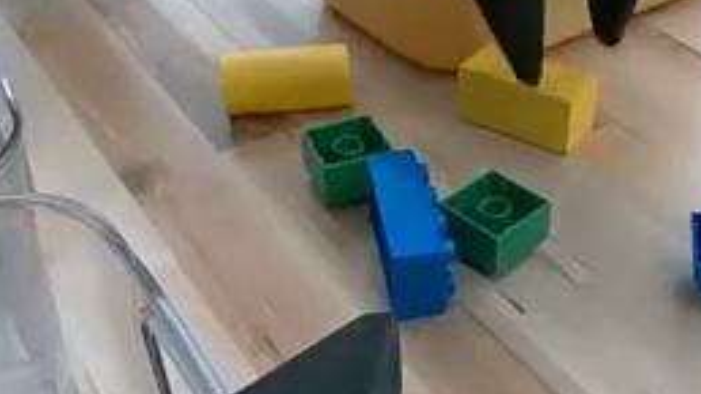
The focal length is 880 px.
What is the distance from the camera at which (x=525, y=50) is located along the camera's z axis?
35.2 centimetres

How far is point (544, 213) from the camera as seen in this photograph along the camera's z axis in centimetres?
33.5

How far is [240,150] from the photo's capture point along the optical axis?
1.375 ft

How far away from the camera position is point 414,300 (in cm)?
31.9

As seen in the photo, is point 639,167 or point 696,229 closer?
point 696,229

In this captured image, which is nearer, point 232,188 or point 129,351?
point 129,351

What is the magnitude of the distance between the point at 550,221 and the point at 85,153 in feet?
0.694

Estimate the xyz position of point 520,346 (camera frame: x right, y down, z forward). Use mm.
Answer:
(61, 53, 307)

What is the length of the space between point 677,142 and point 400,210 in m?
0.158

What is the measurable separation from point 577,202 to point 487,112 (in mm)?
69

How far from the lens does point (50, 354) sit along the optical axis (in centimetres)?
32.2

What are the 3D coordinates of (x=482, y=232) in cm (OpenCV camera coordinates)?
(5.0, 1.3, 32.8)

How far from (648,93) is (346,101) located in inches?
6.08

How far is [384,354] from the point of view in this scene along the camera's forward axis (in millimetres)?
95

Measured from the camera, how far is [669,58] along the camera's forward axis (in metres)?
0.465

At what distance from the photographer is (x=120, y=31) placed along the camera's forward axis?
0.519 meters

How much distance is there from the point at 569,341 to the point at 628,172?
0.111 m

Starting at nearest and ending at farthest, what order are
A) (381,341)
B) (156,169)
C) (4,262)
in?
(381,341) → (4,262) → (156,169)

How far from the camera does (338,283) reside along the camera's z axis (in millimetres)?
341

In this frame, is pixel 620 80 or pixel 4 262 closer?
pixel 4 262

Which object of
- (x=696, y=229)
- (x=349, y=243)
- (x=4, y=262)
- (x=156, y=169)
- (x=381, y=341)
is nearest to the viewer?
(x=381, y=341)

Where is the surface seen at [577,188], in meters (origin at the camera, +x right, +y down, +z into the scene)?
(0.101, -0.003, 0.379)

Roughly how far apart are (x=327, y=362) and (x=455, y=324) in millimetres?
234
